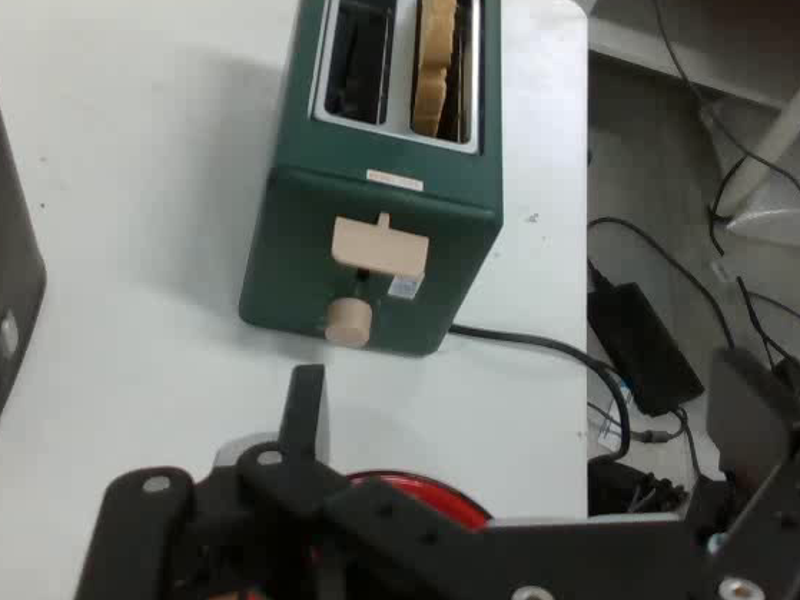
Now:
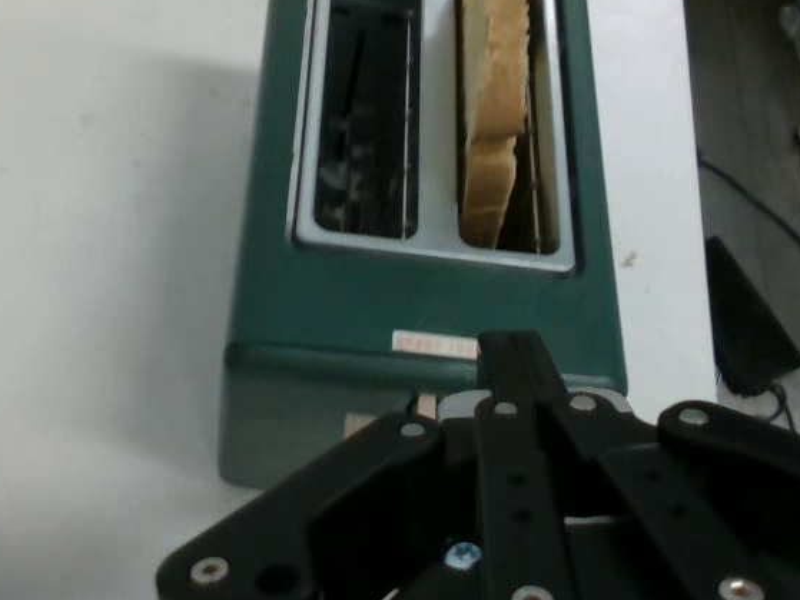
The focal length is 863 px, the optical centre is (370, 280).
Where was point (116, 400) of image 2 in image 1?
[169, 264]
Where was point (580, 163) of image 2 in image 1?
[486, 100]
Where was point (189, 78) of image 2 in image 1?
[227, 68]
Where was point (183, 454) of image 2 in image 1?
[214, 302]
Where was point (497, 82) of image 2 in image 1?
[436, 31]
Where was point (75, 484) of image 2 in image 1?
[139, 311]
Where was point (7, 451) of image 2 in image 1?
[94, 287]
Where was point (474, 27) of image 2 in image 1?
[426, 11]
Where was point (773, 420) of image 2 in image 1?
[674, 438]
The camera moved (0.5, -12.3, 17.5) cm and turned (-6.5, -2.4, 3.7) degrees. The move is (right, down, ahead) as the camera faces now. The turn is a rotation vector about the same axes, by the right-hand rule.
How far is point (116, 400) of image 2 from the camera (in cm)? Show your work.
In image 1: (169, 264)
Lens distortion: small
Without the rotation = (169, 264) rotated by (6.5, 2.4, -3.7) degrees = (202, 178)
Parallax in y = 178 - 400 = -222 px
Pixels from centre = 178 - 280 = -102 px
Depth = (focal length · move down - pixels from centre · move ahead) / parallax = (863 · (-12.3) - (-102) · 17.5) / (-222) = (-10614.9 - (-1785)) / (-222) = -8829.9 / (-222) = 39.8 cm
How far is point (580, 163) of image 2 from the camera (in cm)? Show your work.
In image 1: (486, 100)
Lens distortion: small
Without the rotation = (486, 100) rotated by (6.5, 2.4, -3.7) degrees = (512, -15)
Parallax in y = -15 - 163 = -178 px
Pixels from centre = -15 - 280 = -295 px
Depth = (focal length · move down - pixels from centre · move ahead) / parallax = (863 · (-12.3) - (-295) · 17.5) / (-178) = (-10614.9 - (-5162.5)) / (-178) = -5452.4 / (-178) = 30.6 cm
